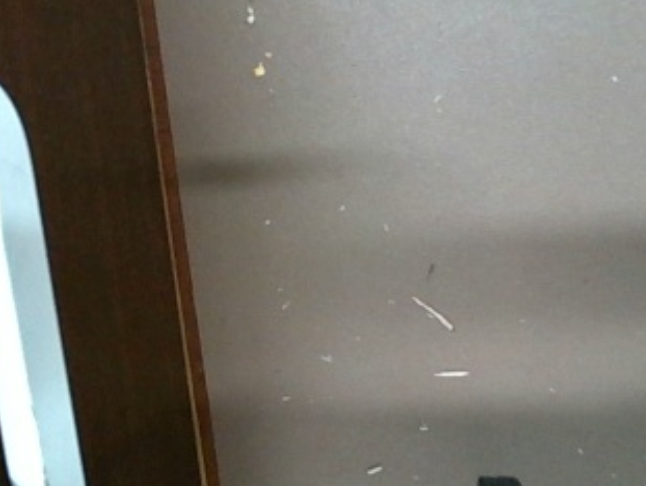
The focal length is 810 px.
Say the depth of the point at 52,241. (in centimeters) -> Approximately 21.2 cm.
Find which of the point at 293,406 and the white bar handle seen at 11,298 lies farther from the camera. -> The point at 293,406 is the farther one.
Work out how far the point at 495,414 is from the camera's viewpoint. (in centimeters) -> It's 28.2 cm away.
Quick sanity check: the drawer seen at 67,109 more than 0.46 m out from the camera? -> no
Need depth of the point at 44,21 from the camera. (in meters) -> The camera is 0.213 m from the point at 44,21.
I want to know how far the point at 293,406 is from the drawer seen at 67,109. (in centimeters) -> ~13.9 cm
